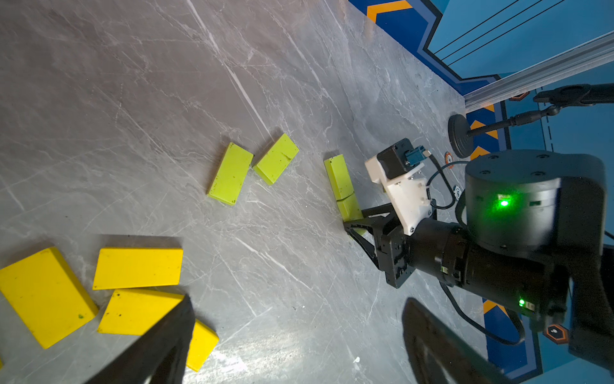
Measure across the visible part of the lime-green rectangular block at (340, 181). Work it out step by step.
True size ≈ 5.9 cm
Edge pixels: (333, 157), (345, 197)
Apparent size = √((345 − 333)² + (197 − 157)²) = 42 px
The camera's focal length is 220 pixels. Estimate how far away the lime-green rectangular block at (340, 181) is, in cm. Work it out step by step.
Distance from the camera = focal length × true size / apparent size = 220 × 5.9 / 42 = 30.9 cm
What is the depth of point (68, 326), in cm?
15.7
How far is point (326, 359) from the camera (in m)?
0.287
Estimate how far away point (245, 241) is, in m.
0.248
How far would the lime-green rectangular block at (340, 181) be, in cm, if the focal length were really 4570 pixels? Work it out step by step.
Distance from the camera = focal length × true size / apparent size = 4570 × 5.9 / 42 = 642.0 cm
